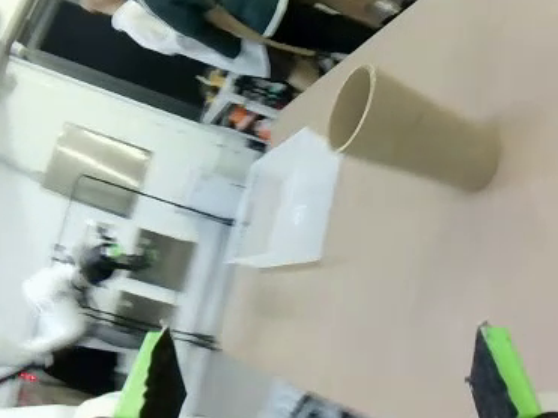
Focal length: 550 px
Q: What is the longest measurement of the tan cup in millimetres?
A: 170 mm
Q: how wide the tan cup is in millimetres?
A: 68 mm
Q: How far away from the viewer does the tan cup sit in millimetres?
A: 465 mm
